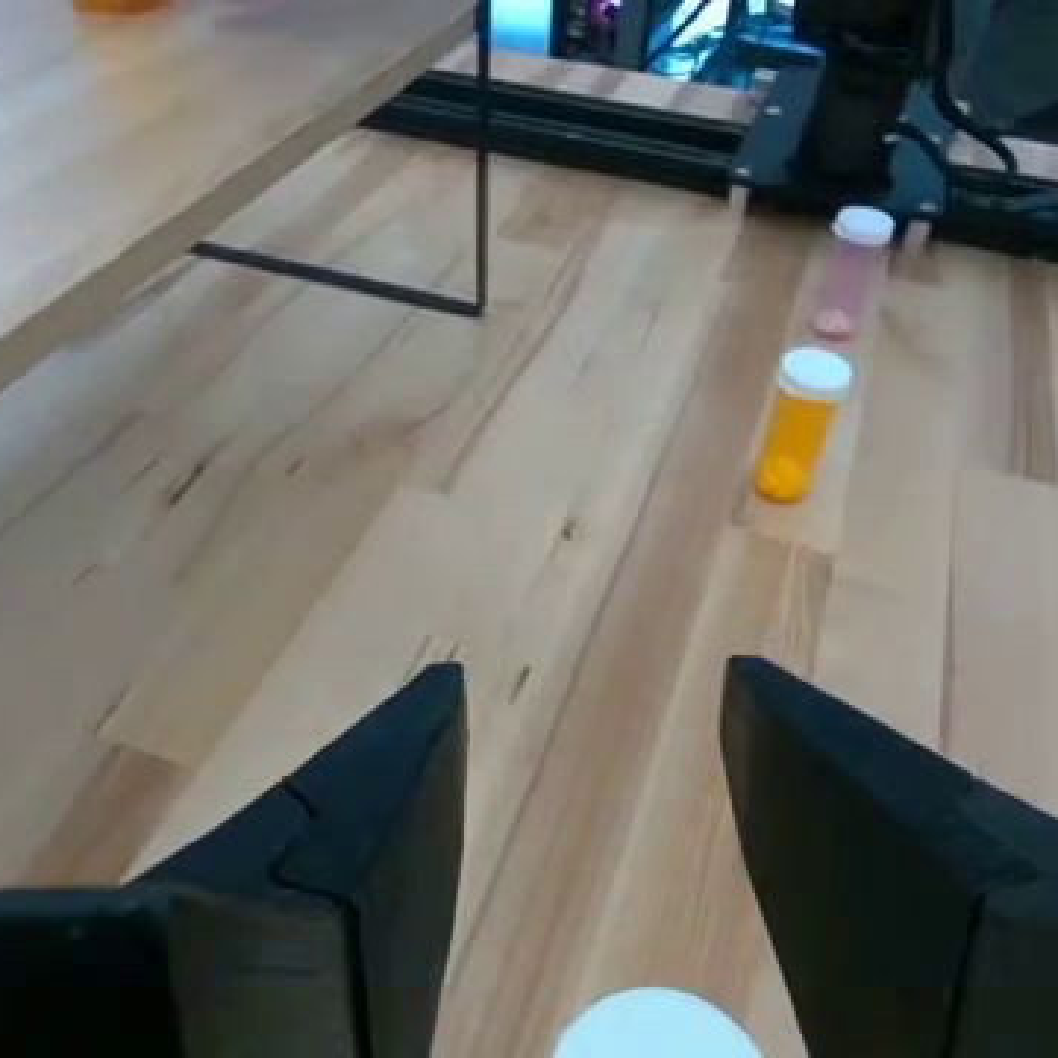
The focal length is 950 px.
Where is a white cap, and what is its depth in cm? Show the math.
Pixel: (812, 371)
Edges: (781, 369), (851, 378)
Apparent size = √((851 - 781)² + (378 - 369)²) = 71 px
Actual size ≈ 2.7 cm
Depth = focal length × actual size / apparent size = 950 × 2.7 / 71 = 36.1 cm
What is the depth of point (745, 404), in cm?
44.9
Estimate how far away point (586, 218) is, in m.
0.574
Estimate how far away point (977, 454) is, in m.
0.429
